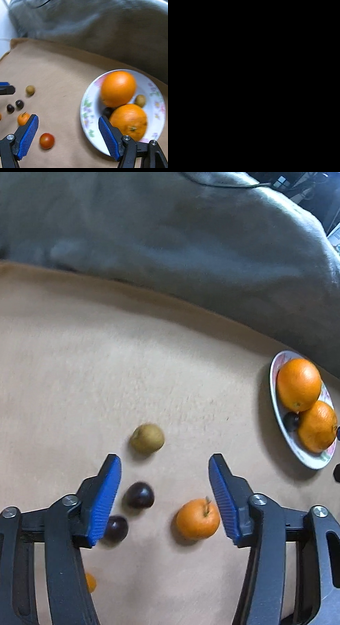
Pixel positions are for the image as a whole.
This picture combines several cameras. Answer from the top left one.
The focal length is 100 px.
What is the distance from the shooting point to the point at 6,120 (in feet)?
0.697

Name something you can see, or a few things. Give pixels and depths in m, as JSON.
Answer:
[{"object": "cherry tomato", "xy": [47, 140], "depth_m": 0.166}, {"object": "longan", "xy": [140, 100], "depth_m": 0.186}, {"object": "floral plate", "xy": [86, 118], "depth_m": 0.182}]

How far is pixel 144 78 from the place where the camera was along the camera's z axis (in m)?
0.205

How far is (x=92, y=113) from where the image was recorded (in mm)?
193

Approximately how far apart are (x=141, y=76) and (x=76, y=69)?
163 millimetres

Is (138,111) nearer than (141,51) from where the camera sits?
Yes

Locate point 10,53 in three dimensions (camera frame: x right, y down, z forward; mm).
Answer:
(-331, -149, 373)

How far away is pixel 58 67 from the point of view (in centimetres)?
28.5

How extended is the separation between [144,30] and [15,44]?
0.498m

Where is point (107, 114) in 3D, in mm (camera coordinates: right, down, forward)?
(44, 55, 184)

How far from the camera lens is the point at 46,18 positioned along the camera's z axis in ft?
0.763

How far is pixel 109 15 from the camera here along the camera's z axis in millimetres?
156

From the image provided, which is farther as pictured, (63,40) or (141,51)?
(63,40)

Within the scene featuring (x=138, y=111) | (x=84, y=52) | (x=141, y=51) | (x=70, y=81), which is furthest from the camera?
(x=84, y=52)

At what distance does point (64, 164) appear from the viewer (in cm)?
15.7

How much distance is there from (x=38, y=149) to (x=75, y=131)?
9.3 centimetres

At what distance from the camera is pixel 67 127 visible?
199 millimetres

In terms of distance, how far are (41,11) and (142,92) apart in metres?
0.327
